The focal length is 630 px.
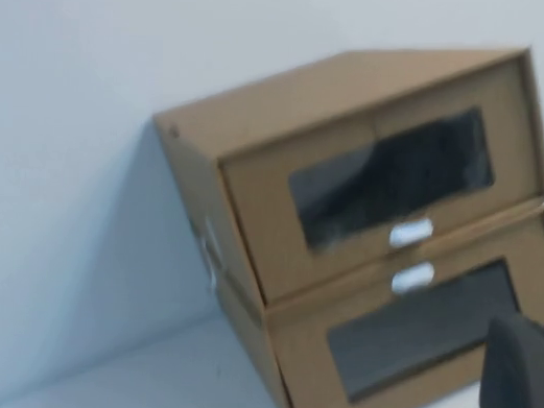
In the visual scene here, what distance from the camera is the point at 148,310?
2.664 ft

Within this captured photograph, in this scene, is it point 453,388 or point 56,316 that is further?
point 56,316

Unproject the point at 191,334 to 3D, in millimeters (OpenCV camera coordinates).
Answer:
(-102, 166, 807)

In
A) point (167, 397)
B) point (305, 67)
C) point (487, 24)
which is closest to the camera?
point (167, 397)

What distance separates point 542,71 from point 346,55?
326 millimetres

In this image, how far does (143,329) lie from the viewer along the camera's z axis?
0.815m

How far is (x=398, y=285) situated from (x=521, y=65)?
201 mm

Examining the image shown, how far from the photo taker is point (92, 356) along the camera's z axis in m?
0.806

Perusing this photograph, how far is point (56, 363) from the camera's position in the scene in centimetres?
79.4

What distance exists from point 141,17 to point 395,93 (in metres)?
0.354

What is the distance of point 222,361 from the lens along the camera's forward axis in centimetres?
72.6

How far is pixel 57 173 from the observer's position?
73.6cm

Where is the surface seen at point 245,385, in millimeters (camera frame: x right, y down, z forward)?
(-28, 192, 668)

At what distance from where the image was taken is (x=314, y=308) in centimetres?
51.0

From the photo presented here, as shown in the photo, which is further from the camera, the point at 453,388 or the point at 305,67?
the point at 305,67

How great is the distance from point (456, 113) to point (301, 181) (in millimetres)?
137

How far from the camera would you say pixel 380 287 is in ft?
1.717

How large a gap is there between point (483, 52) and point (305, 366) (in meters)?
0.297

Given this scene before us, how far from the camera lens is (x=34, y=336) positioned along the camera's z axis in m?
0.779

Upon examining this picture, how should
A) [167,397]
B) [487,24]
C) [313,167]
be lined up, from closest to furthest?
[313,167] → [167,397] → [487,24]

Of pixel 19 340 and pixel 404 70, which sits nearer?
pixel 404 70

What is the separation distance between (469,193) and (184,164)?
0.264 metres

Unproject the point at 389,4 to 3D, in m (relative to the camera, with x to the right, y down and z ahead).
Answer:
(0.146, -0.247, 0.797)
